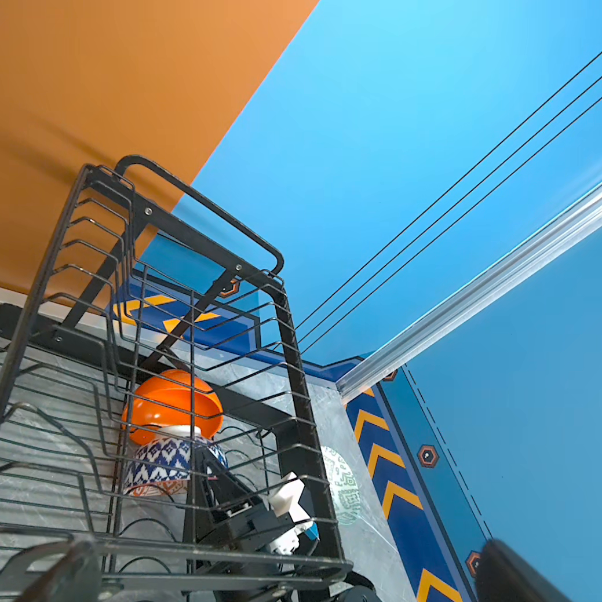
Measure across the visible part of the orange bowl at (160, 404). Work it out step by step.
True size ≈ 9.6 cm
Edges: (130, 410), (219, 401)
Size in pixels = sqrt((219 - 130)^2 + (410 - 401)^2) = 89 px
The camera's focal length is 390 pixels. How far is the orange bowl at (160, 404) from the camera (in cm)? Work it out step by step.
Distance from the camera = focal length * true size / size in pixels = 390 * 9.6 / 89 = 42.1 cm
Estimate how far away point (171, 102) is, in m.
0.39
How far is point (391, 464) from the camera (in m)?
0.86
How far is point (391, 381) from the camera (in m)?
0.91
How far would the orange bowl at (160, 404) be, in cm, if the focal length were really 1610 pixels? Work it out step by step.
Distance from the camera = focal length * true size / size in pixels = 1610 * 9.6 / 89 = 173.7 cm
